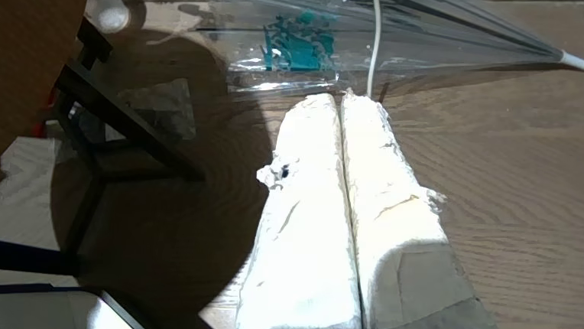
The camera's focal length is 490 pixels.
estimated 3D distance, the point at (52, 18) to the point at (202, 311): 522mm.
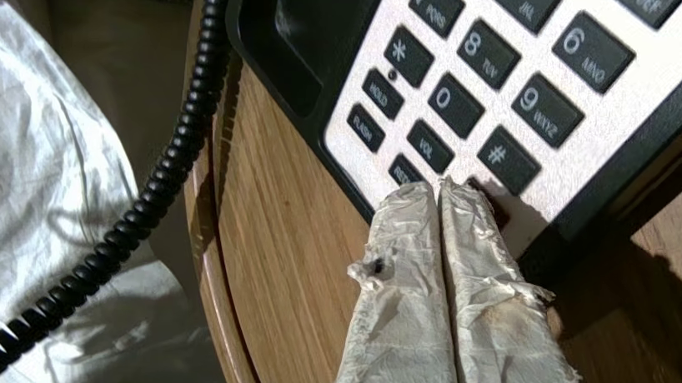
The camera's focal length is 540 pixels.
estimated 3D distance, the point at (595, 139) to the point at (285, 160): 154mm.
